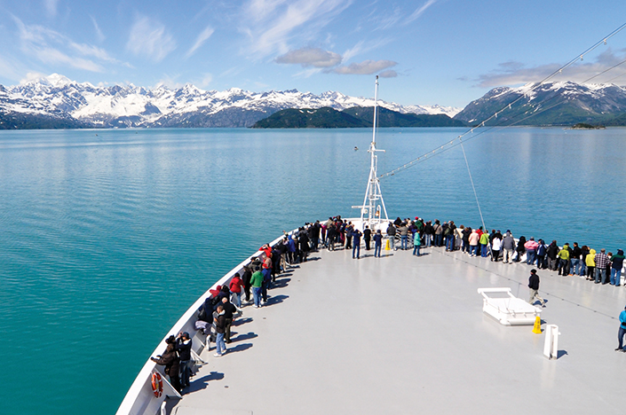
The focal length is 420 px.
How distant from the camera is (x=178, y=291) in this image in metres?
25.0

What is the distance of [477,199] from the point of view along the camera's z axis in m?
55.8

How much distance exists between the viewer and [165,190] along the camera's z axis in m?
59.7

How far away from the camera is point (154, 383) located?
34.4ft

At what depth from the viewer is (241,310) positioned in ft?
55.8

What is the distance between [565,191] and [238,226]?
4856cm

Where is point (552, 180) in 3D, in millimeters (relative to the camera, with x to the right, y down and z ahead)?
(38055, -4795, 74681)

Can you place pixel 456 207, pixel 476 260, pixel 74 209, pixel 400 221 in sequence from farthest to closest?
pixel 456 207
pixel 74 209
pixel 400 221
pixel 476 260

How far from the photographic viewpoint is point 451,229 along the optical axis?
26969 millimetres

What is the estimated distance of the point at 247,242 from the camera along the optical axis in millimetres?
36196

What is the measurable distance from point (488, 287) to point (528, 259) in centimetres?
486

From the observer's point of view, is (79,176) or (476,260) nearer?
(476,260)

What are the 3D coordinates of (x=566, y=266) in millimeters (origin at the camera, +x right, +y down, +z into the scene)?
(12196, 2771, 23081)

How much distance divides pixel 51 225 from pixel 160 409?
34789 millimetres

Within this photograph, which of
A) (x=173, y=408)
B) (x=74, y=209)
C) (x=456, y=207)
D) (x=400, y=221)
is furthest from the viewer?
(x=456, y=207)

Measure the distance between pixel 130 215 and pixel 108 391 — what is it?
31.3 meters

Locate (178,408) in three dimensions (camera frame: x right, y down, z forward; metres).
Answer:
(-3.37, 4.91, 10.29)

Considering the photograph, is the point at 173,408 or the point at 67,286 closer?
the point at 173,408

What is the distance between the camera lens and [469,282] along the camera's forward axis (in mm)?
21469

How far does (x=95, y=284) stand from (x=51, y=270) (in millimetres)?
4764

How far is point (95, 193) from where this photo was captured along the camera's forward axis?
54.9 m

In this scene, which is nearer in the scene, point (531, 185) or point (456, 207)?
point (456, 207)

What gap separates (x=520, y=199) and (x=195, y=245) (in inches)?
1707
